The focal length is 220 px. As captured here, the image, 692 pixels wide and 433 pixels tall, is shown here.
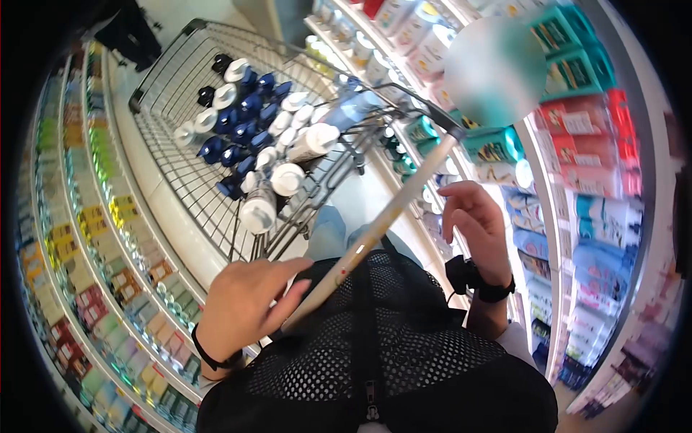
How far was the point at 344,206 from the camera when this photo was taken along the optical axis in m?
1.528

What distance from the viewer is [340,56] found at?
0.781 meters

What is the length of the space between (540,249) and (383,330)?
693 mm

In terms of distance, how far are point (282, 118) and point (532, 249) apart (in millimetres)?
927

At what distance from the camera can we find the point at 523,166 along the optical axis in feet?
1.390

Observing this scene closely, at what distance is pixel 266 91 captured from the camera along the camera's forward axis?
57.8 centimetres

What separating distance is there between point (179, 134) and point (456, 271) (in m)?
0.764

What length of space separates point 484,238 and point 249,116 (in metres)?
0.653

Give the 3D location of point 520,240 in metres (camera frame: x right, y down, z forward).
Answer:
(0.627, 0.068, 0.660)

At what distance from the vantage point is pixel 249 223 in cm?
38.5

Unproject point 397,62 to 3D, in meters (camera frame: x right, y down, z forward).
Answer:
(0.126, -0.469, 0.520)

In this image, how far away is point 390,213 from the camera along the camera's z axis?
33.8 cm

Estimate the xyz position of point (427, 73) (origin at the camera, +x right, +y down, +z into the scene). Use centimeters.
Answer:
(19.7, -39.9, 47.2)

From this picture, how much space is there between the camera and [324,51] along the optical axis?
2.672 feet

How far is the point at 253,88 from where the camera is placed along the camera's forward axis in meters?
0.539

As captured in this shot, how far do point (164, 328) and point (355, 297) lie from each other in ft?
3.890

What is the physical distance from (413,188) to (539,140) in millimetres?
292

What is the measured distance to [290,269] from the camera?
18.0 cm
